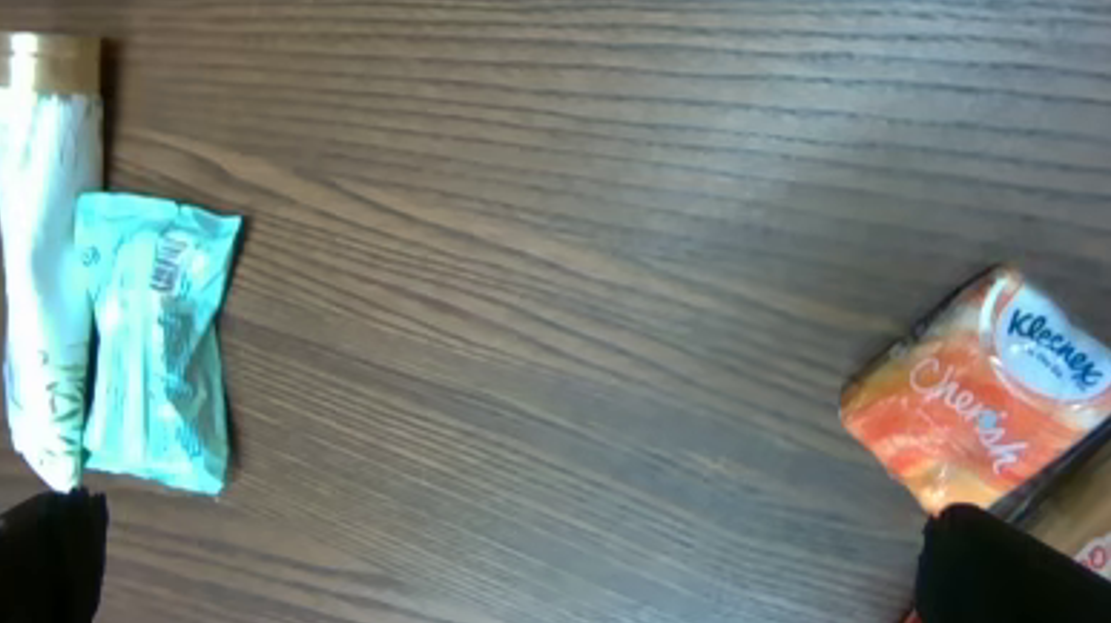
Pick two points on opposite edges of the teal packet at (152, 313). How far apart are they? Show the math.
Actual span ≈ 12.3 cm
Opposite edges: (144, 478), (158, 200)
Span in pixels = √((158 − 144)² + (478 − 200)²) = 278 px
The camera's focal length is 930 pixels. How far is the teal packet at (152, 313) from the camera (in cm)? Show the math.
Depth = focal length × actual span ÷ span in pixels = 930 × 12.3 ÷ 278 = 41.1 cm
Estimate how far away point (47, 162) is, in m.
0.405
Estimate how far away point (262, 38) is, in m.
0.405
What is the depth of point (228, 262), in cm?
40.8
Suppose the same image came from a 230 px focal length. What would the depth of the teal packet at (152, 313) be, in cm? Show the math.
Depth = focal length × actual span ÷ span in pixels = 230 × 12.3 ÷ 278 = 10.2 cm
